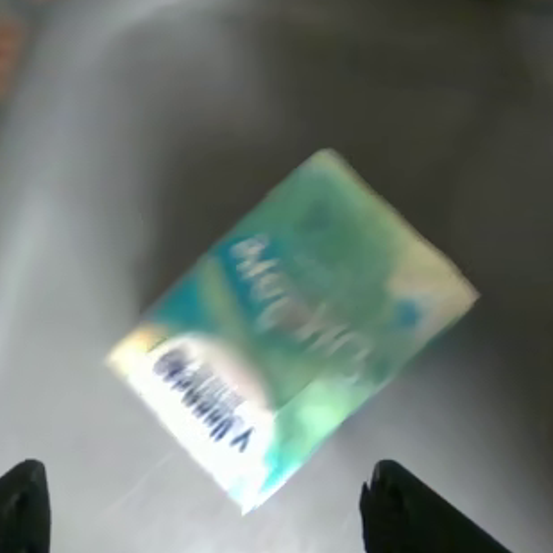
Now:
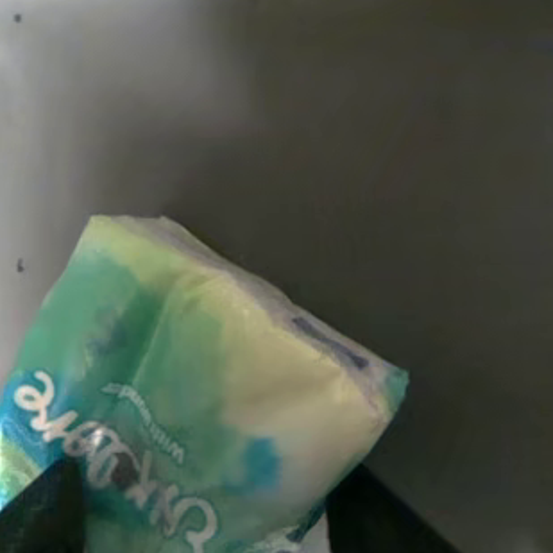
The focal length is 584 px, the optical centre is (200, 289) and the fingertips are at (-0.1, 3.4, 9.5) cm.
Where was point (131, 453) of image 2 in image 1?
[305, 304]
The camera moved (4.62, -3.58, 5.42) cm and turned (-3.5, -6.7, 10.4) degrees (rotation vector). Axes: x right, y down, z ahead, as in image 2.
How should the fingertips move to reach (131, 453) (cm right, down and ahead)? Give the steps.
Same point in image 1: (305, 304)
Lens distortion: small
Corrected for the turn = (305, 304) rotated by (3.5, 6.7, -10.4) degrees = (375, 242)
Disparity in x = 375 - 131 = 244 px
Pixels from centre = 375 - 200 = 175 px
Depth = (focal length * move right - pixels from centre * move ahead) / disparity = (584 * 4.62 - 175 * 5.42) / 244 = (2698.08 - 948.5) / 244 = 1749.58 / 244 = 7.2 cm
Right of the camera = (x - centre x) * depth / focal length = (131 - 200) * 7.2 / 584 = -0.9 cm
Down from the camera = (y - centre y) * depth / focal length = (453 - 289) * 7.2 / 584 = 2.0 cm
From the fingertips = (right, down, depth) - fingertips = (-0.9, 2.0, 7.2) - (-0.1, 3.4, 9.5) = (-0.8, -1.4, -2.3) cm
Between the fingers? no
